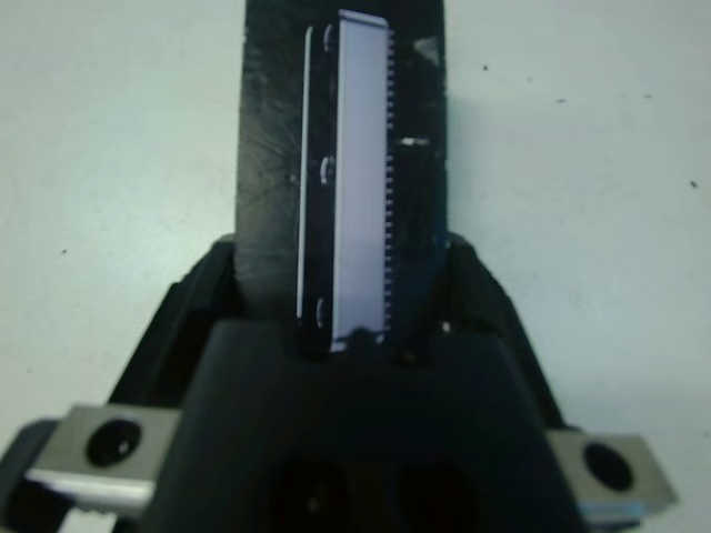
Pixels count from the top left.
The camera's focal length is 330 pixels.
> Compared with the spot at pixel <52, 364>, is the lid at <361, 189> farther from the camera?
No
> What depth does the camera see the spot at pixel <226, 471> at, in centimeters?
It's about 4.0 cm away.
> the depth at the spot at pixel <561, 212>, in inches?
5.4 in.
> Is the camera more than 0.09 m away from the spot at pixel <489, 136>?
Yes
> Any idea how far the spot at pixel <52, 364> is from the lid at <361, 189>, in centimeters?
Somewhere around 12.6 cm.
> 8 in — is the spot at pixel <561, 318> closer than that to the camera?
Yes
